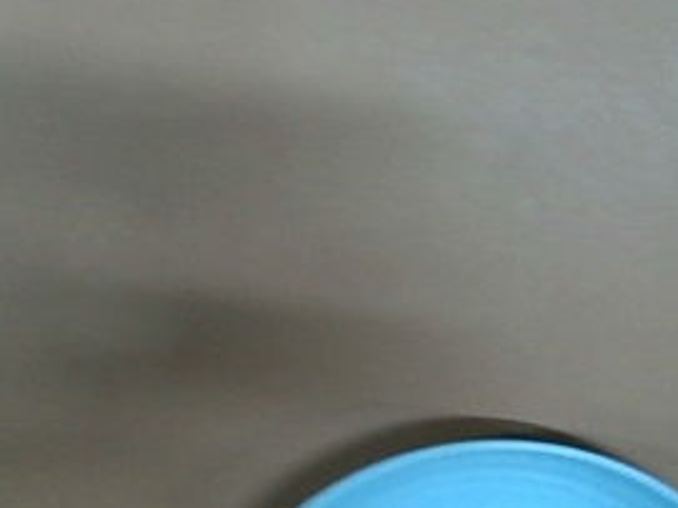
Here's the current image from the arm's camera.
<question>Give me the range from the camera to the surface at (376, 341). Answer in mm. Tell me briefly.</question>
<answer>The range from the camera to the surface at (376, 341) is 323 millimeters.</answer>
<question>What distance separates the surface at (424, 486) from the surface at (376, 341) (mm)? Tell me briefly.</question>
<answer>The real-world distance between the surface at (424, 486) and the surface at (376, 341) is approximately 50 millimeters.</answer>
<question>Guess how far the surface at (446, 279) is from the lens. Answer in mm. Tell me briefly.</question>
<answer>Seen from the camera, the surface at (446, 279) lies at a depth of 319 millimeters.</answer>
